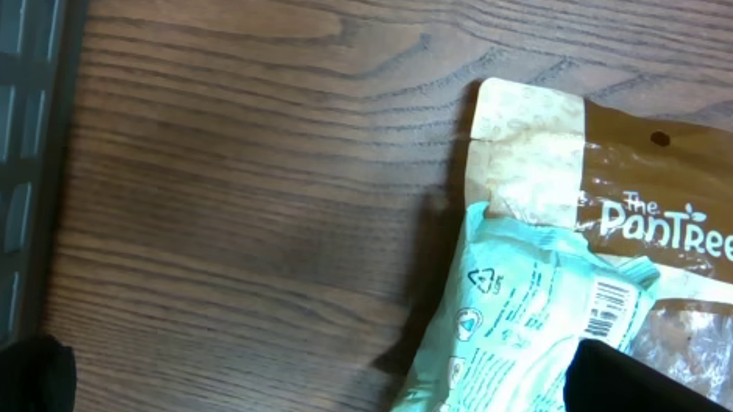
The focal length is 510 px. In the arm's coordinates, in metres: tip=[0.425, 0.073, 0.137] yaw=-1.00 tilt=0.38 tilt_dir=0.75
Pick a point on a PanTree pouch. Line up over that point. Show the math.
PanTree pouch: pixel (676, 192)
Where the gripper would land: (327, 232)
Error right in the picture ≈ 0.136 m
Error up in the picture ≈ 0.025 m
Picture right, in the arm's axes = (cos(yaw), sin(yaw)) = (cos(-1.00), sin(-1.00)) = (0.540, -0.841)
Picture up, in the arm's axes = (-sin(yaw), cos(yaw)) = (0.841, 0.540)
Move = error right * picture right + error up * picture up = 0.136 * (0.540, -0.841) + 0.025 * (0.841, 0.540) = (0.094, -0.101) m
Target = tip + move = (0.425, 0.073) + (0.094, -0.101) = (0.519, -0.028) m
Distance to move = sqrt(0.094^2 + (-0.101)^2) = 0.138 m
Lined up before the move (within 0.02 m)? 0.138 >= 0.02, so no
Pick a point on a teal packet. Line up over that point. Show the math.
Teal packet: pixel (537, 295)
Where the gripper would land: (327, 232)
Error right in the picture ≈ 0.076 m
Error up in the picture ≈ -0.011 m
Picture right, in the arm's axes = (cos(yaw), sin(yaw)) = (cos(-1.00), sin(-1.00)) = (0.540, -0.841)
Picture up, in the arm's axes = (-sin(yaw), cos(yaw)) = (0.841, 0.540)
Move = error right * picture right + error up * picture up = 0.076 * (0.540, -0.841) + (-0.011) * (0.841, 0.540) = (0.032, -0.070) m
Target = tip + move = (0.425, 0.073) + (0.032, -0.070) = (0.457, 0.003) m
Distance to move = sqrt(0.032^2 + (-0.070)^2) = 0.077 m
Lined up before the move (within 0.02 m)? 0.077 >= 0.02, so no
